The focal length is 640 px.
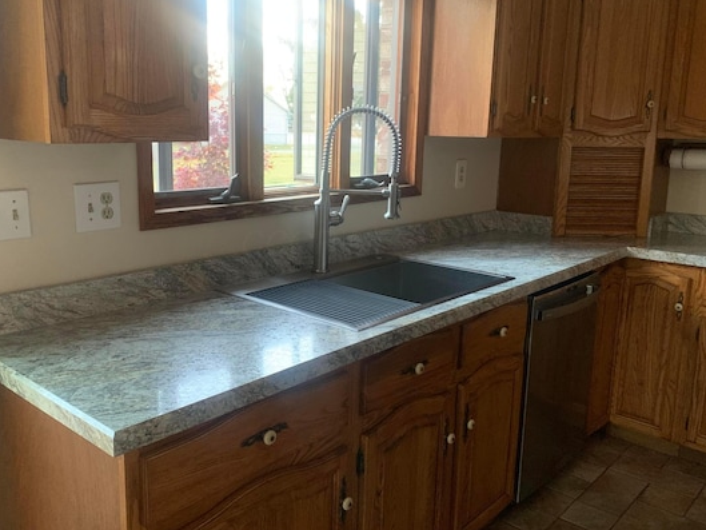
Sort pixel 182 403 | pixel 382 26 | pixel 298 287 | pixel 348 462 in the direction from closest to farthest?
pixel 182 403
pixel 348 462
pixel 298 287
pixel 382 26

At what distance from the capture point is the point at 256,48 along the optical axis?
6.34 feet

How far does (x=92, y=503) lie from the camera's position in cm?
118

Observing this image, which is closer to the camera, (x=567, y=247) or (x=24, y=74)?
(x=24, y=74)

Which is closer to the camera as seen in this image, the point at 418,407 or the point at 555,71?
the point at 418,407

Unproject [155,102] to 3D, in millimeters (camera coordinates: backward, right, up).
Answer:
(-1359, -425, 351)

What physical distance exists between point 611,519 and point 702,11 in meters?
2.05

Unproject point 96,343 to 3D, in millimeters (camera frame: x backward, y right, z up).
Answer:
(-1400, -563, -173)

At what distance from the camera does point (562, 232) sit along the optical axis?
116 inches

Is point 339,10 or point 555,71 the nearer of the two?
point 339,10

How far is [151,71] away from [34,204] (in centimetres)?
44

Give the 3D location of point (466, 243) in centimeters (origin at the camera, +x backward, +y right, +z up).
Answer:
(-274, 48, 9)

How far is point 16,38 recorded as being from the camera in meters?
1.24

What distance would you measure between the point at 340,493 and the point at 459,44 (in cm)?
172

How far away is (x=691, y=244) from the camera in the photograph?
2.79m

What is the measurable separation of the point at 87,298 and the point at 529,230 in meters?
2.08

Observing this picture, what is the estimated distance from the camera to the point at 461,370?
1.90 meters

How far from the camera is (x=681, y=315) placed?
2.64 metres

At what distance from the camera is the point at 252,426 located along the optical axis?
1.27 m

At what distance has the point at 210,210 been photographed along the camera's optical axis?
6.12 feet

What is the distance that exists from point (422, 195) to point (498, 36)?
0.68m

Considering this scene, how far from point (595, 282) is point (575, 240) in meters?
0.36

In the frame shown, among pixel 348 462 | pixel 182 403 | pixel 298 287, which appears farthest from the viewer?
pixel 298 287
